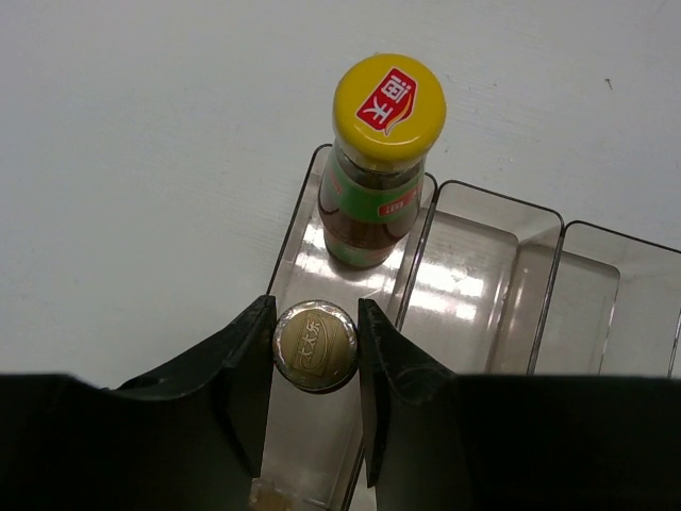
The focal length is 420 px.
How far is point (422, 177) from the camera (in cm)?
16.4
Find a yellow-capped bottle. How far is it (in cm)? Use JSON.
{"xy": [388, 106], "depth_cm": 11.9}
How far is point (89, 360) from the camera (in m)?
0.30
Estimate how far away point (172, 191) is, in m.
0.31
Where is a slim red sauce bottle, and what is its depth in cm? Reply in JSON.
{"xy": [314, 346], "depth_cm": 12.4}
